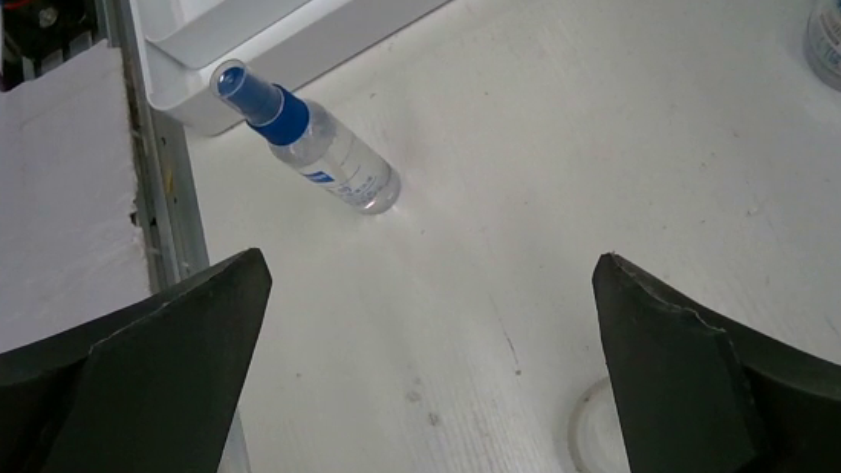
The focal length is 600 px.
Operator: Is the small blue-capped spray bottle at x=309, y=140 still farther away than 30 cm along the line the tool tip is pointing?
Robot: No
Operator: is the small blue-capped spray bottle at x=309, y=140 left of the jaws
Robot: Yes
